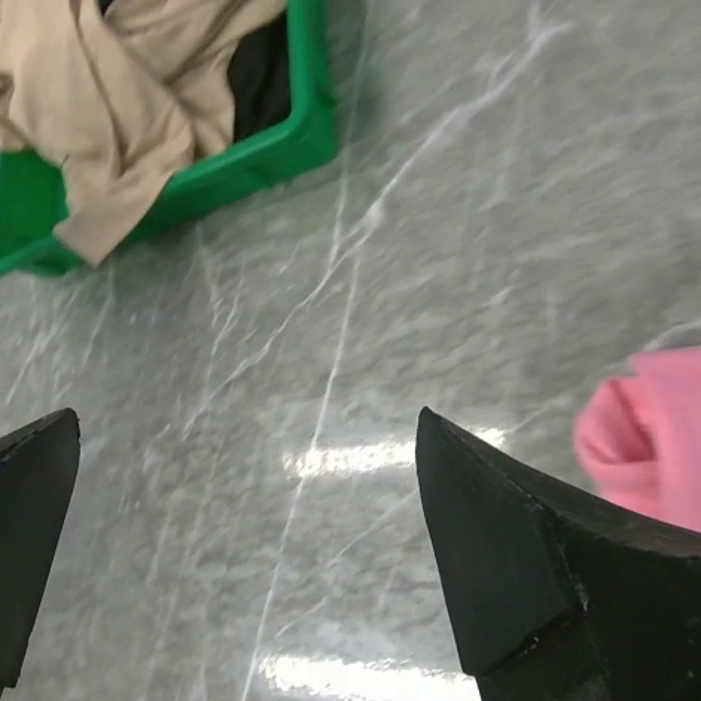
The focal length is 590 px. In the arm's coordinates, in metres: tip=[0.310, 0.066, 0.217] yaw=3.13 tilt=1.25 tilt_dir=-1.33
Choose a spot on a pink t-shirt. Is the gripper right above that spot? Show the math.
Pink t-shirt: pixel (663, 432)
Where the gripper would land: (495, 477)
Error right in the picture ~ 0.081 m
Error up in the picture ~ 0.008 m
Picture right, in the arm's axes = (cos(yaw), sin(yaw)) = (cos(3.13), sin(3.13)) = (-1.000, 0.012)
Picture up, in the arm's axes = (-sin(yaw), cos(yaw)) = (-0.012, -1.000)
Move = error right * picture right + error up * picture up = 0.081 * (-1.000, 0.012) + 0.008 * (-0.012, -1.000) = (-0.081, -0.007) m
New position = tip + move = (0.310, 0.066) + (-0.081, -0.007) = (0.229, 0.059) m
Length of the move = sqrt((-0.081)**2 + (-0.007)**2) = 0.081 m
Lined up (within 0.02 m)? 0.081 >= 0.02, so no
